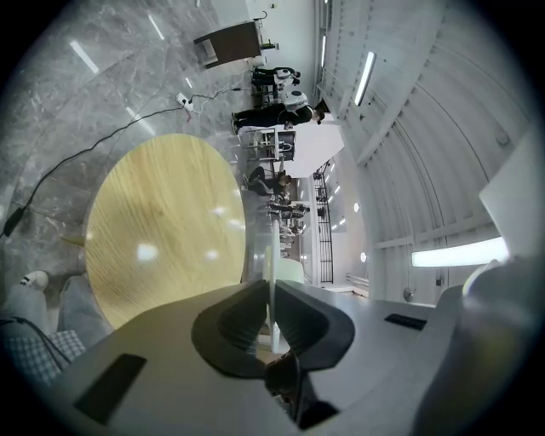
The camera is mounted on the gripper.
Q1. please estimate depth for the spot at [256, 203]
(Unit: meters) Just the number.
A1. 2.73

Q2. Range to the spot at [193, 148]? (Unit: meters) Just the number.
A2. 0.26

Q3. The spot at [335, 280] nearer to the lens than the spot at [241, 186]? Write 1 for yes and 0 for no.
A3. 0

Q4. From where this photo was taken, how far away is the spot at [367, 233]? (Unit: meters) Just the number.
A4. 2.14

